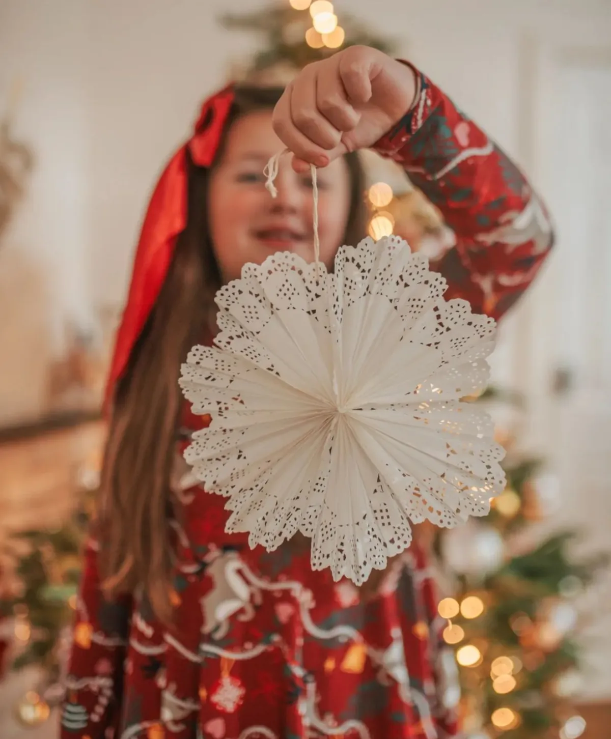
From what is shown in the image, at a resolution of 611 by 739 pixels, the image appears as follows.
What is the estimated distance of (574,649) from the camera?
3.56 ft

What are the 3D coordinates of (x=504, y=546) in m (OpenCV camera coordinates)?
(0.36, 0.32, 1.10)

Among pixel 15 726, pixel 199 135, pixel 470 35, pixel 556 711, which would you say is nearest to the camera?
pixel 199 135

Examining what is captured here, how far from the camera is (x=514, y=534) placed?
1.09 metres

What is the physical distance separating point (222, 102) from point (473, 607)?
32.8 inches

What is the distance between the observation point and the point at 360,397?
35cm

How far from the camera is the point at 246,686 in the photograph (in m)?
0.55

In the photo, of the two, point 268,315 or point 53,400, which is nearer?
point 268,315

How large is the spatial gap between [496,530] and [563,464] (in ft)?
2.95

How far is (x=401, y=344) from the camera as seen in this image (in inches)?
14.0

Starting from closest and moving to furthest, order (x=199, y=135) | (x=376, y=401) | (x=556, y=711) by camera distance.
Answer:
(x=376, y=401) → (x=199, y=135) → (x=556, y=711)

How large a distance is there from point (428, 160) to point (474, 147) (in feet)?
0.14

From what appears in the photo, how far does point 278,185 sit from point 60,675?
89 cm

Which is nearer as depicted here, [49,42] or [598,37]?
[49,42]

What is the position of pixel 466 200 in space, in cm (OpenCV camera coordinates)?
(13, -13, 48)

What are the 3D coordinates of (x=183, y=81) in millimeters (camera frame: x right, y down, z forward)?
(-315, -742, 1556)

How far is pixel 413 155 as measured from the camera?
0.45m

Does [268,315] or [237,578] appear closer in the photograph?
[268,315]

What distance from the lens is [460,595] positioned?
3.26 feet

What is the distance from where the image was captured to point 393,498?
1.19ft

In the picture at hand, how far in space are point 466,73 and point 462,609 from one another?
1.37m

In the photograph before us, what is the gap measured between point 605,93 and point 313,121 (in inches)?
66.9

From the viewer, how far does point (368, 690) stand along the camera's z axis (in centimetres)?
59
